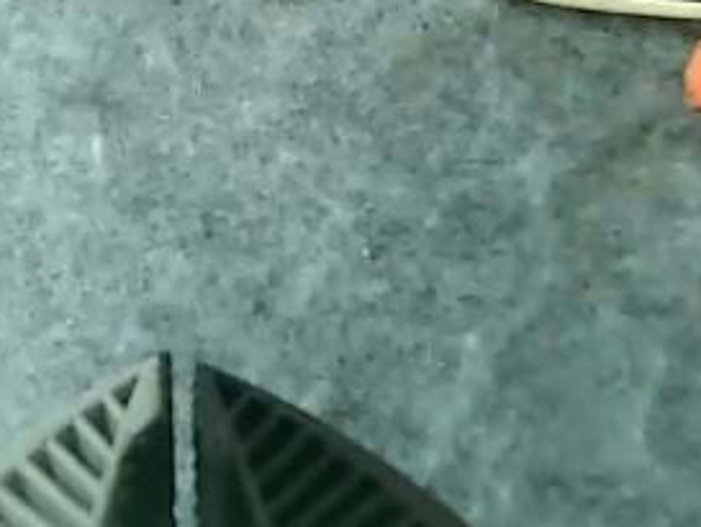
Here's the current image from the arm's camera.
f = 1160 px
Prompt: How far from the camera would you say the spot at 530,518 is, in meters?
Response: around 0.150 meters

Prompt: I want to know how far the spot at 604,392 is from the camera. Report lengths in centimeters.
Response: around 15.3 centimeters

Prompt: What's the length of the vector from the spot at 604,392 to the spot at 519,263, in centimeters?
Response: around 1.9 centimeters

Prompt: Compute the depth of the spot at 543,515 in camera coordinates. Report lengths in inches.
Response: around 5.9 inches

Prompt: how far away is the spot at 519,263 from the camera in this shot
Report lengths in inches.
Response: around 6.1 inches

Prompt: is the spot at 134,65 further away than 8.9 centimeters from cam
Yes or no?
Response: yes

